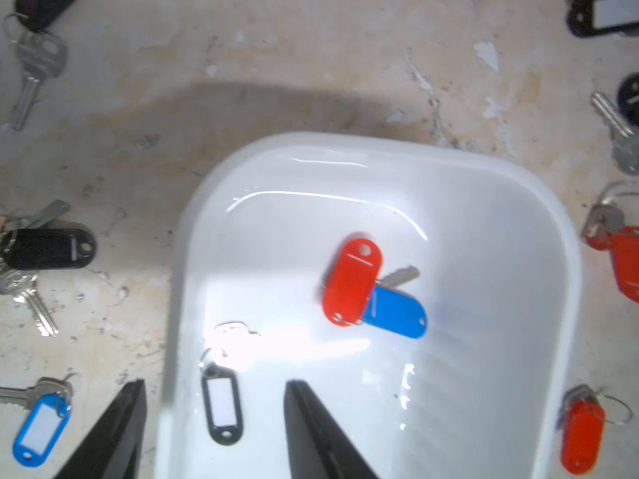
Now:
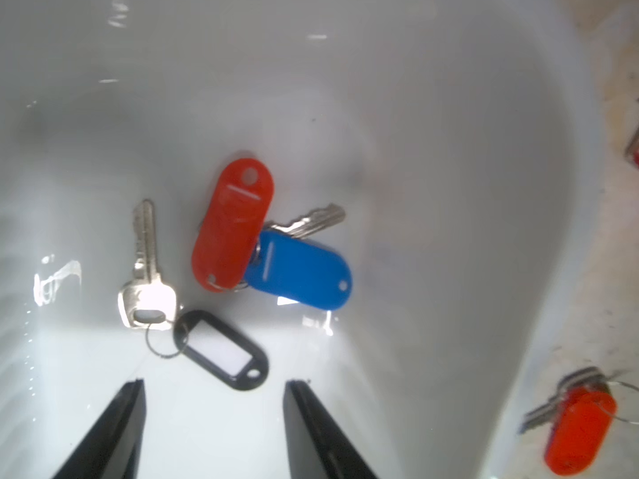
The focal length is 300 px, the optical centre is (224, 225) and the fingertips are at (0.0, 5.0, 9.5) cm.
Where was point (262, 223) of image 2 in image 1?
[373, 279]
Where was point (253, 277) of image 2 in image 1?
[367, 315]
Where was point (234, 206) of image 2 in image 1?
[353, 269]
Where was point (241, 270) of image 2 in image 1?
[360, 312]
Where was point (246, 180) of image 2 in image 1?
[362, 253]
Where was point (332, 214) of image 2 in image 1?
[411, 273]
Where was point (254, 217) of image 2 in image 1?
[368, 278]
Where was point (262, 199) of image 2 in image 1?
[374, 266]
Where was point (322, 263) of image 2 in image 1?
[407, 305]
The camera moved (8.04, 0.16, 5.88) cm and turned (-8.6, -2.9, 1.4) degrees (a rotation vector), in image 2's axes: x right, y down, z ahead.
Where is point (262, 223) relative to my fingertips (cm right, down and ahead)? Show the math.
Match in image 1: (373, 279)
Lens distortion: small
Corrected for the turn = (373, 279) rotated by (8.6, 2.9, -1.4) degrees = (391, 230)
Shift in x = 391 − 262 = 129 px
Pixels from centre = 391 − 224 = 167 px
Depth = (focal length × move right − pixels from centre × move ahead) / shift = (300 × 8.04 − 167 × 5.88) / 129 = (2412 − 981.96) / 129 = 1430.04 / 129 = 11.1 cm
Right of the camera = (x − centre x) × depth / focal length = (262 − 224) × 11.1 / 300 = 1.4 cm
Down from the camera = (y − centre y) × depth / focal length = (223 − 225) × 11.1 / 300 = -0.1 cm
Offset = (right, down, depth) − fingertips = (1.4, -0.1, 11.1) − (0.0, 5.0, 9.5) = (1.4, -5.1, 1.6) cm
Between the fingers? no
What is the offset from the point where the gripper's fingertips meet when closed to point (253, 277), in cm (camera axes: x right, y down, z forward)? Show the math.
Match in image 1: (367, 315)
Lens distortion: small
Corrected for the turn = (367, 315) rotated by (8.6, 2.9, -1.4) degrees = (383, 266)
Shift in x = 383 − 253 = 130 px
Pixels from centre = 383 − 224 = 159 px
Depth = (focal length × move right − pixels from centre × move ahead) / shift = (300 × 8.04 − 159 × 5.88) / 130 = (2412 − 934.92) / 130 = 1477.08 / 130 = 11.4 cm
Right of the camera ≈ 1.1 cm
Down from the camera ≈ 1.8 cm
Offset = (right, down, depth) − fingertips = (1.1, 1.8, 11.4) − (0.0, 5.0, 9.5) = (1.1, -3.2, 1.9) cm
Between the fingers? no
